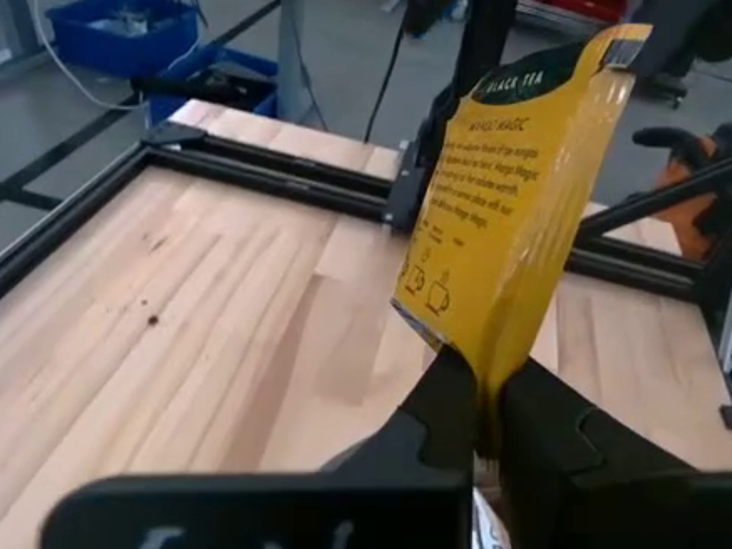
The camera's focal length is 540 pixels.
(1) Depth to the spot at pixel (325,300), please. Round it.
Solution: 0.58 m
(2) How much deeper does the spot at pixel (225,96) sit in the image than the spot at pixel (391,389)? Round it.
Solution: 1.79 m
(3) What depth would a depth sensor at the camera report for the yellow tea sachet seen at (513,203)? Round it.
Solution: 0.10 m
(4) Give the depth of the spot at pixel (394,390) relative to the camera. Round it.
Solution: 0.50 m
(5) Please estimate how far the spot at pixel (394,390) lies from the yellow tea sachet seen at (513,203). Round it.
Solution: 0.42 m
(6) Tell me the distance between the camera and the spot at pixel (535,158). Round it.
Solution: 0.10 m
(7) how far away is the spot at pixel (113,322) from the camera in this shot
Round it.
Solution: 0.52 m
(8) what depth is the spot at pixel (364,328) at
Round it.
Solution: 0.56 m
